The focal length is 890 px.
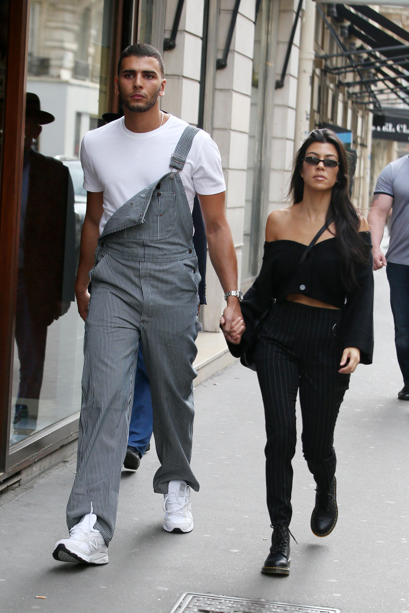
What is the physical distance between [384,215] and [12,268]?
152 inches

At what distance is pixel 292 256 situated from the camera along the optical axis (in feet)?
12.2

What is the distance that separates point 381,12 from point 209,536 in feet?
109

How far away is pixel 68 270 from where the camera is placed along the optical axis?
5344mm

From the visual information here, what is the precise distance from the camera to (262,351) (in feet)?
12.3

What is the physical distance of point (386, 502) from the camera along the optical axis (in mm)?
4660

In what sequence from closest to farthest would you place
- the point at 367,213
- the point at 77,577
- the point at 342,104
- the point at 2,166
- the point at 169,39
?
the point at 77,577 → the point at 2,166 → the point at 169,39 → the point at 367,213 → the point at 342,104

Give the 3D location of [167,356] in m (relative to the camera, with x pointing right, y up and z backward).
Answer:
(-0.16, -0.22, -3.86)

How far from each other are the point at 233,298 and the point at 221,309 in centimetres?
499

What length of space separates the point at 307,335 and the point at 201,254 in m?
0.73

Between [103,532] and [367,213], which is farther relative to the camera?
[367,213]

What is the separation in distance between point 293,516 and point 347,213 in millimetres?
1567

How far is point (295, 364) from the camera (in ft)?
12.3

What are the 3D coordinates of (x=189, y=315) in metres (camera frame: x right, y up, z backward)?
(-0.06, -0.04, -3.88)

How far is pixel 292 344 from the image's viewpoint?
3715 millimetres

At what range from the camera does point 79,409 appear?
5.52 m

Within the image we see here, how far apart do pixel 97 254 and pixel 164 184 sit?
427 millimetres

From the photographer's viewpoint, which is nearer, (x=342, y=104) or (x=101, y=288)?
(x=101, y=288)

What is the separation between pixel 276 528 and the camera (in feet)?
12.0

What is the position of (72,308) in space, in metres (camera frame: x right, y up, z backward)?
(-0.81, -0.01, -5.48)

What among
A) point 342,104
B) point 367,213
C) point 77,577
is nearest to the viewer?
point 77,577

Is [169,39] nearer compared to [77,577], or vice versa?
[77,577]

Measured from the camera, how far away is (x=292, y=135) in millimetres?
12656
